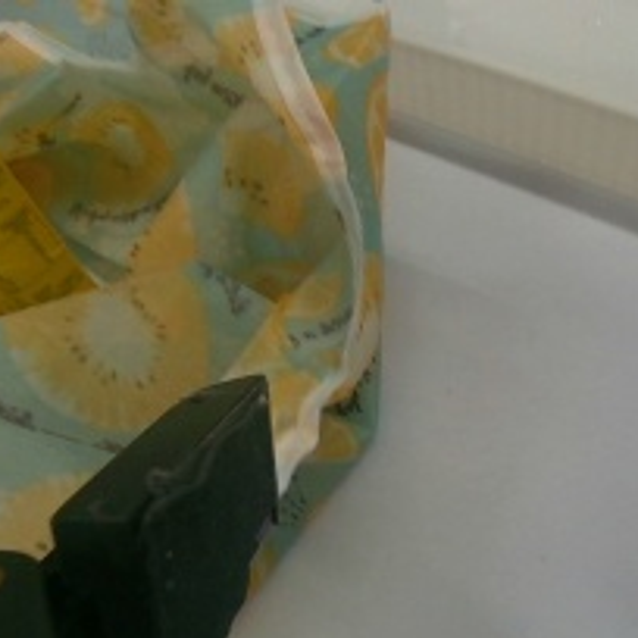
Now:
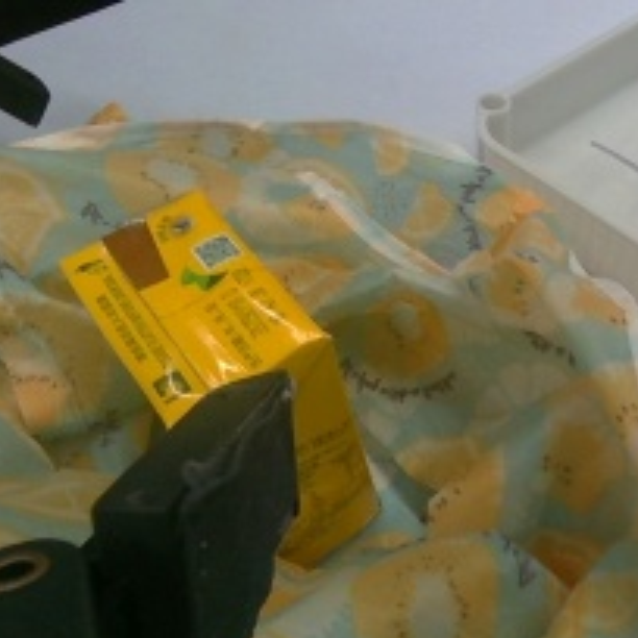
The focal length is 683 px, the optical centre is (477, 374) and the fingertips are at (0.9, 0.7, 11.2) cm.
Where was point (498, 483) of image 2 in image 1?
[185, 210]
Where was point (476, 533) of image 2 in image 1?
[175, 266]
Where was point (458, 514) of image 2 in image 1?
[153, 254]
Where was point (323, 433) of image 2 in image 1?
out of view
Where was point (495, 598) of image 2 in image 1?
[202, 324]
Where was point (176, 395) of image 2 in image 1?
out of view
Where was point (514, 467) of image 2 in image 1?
[197, 190]
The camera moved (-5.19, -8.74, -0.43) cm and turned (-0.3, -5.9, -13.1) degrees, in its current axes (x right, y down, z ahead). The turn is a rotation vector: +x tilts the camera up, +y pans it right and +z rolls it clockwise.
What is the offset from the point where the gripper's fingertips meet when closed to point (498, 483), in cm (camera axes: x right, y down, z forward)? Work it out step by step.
Same point in image 1: (185, 210)
Lens distortion: small
Corrected for the turn = (185, 210) rotated by (0.3, 5.9, 13.1) degrees = (307, 160)
Parallax in y = 160 - 483 = -323 px
Pixels from centre = 160 - 374 = -214 px
Depth = (focal length × move down - pixels from centre × move ahead) / parallax = (683 × (-8.74) - (-214) × (-0.43)) / (-323) = (-5969.42 - 92.02) / (-323) = -6061.44 / (-323) = 18.8 cm
Right of the camera = (x - centre x) × depth / focal length = (498 - 477) × 18.8 / 683 = 0.6 cm
Down from the camera = (y - centre y) × depth / focal length = (483 - 374) × 18.8 / 683 = 3.0 cm
Offset = (right, down, depth) - fingertips = (0.6, 3.0, 18.8) - (0.9, 0.7, 11.2) = (-0.3, 2.3, 7.6) cm
Between the fingers? no
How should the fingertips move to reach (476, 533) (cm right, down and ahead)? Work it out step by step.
Same point in image 1: (175, 266)
Lens distortion: small
Corrected for the turn = (175, 266) rotated by (0.3, 5.9, 13.1) degrees = (286, 211)
Parallax in y = 211 - 533 = -322 px
Pixels from centre = 211 - 374 = -163 px
Depth = (focal length × move down - pixels from centre × move ahead) / parallax = (683 × (-8.74) - (-163) × (-0.43)) / (-322) = (-5969.42 - 70.09) / (-322) = -6039.51 / (-322) = 18.8 cm
Right of the camera = (x - centre x) × depth / focal length = (476 - 477) × 18.8 / 683 = 0.0 cm
Down from the camera = (y - centre y) × depth / focal length = (533 - 374) × 18.8 / 683 = 4.4 cm
Offset = (right, down, depth) - fingertips = (0.0, 4.4, 18.8) - (0.9, 0.7, 11.2) = (-0.9, 3.7, 7.6) cm
Between the fingers? no
